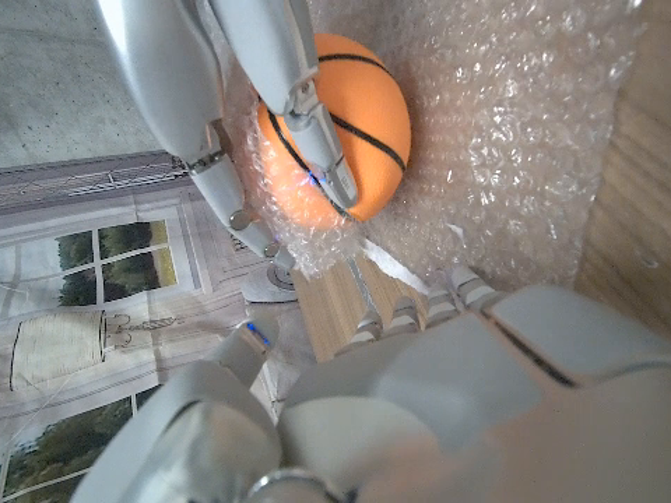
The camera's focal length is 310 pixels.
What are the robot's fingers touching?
An orange ball and bubble wrap
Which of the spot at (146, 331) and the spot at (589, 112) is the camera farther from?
The spot at (146, 331).
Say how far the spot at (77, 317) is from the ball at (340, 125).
Around 58cm.
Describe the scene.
Two grey robotic hands are working over a wooden surface, with an orange ball marked with black lines and a sheet of clear bubble wrap. Behind them is a printed backdrop showing windows and a lamp, and a grey concrete-like surface. The view appears turned on its side.
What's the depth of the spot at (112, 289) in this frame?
Around 58cm.
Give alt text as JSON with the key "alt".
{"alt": "Grey robot hands handling an orange ball with black lines and clear bubble wrap over a wooden surface"}
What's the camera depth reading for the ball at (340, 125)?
Around 18cm.
